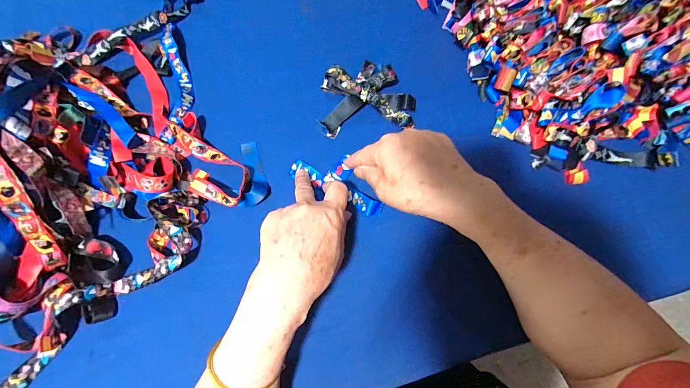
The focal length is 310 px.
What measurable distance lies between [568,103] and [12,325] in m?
0.702

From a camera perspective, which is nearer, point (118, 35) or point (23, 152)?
point (23, 152)

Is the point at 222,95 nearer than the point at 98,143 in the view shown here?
No

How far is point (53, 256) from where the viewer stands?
340 millimetres

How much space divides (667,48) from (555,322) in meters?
0.385

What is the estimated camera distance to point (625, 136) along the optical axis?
371mm

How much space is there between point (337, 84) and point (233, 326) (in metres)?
0.301

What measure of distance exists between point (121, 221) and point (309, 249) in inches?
10.99

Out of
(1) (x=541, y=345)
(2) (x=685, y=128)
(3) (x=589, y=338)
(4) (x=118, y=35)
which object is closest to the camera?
(3) (x=589, y=338)

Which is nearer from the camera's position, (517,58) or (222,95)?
(517,58)

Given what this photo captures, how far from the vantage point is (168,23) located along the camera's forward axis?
1.559 ft

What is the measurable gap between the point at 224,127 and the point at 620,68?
0.502 m

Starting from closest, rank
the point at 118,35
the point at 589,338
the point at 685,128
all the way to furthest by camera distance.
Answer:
the point at 589,338 → the point at 685,128 → the point at 118,35

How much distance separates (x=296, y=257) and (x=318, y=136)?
193 mm

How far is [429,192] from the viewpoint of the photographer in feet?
0.887

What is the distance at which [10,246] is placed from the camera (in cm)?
32.8

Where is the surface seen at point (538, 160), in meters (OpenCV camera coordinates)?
(0.237, -0.040, 0.377)

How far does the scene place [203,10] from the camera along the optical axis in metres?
0.495

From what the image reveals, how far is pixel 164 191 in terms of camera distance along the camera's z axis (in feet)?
1.215

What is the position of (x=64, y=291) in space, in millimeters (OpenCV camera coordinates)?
(-311, 108, 341)

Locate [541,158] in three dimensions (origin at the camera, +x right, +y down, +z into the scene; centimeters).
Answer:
(24.1, -4.3, 37.8)

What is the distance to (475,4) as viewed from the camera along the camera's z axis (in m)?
0.414

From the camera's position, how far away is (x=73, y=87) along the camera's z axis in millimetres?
395
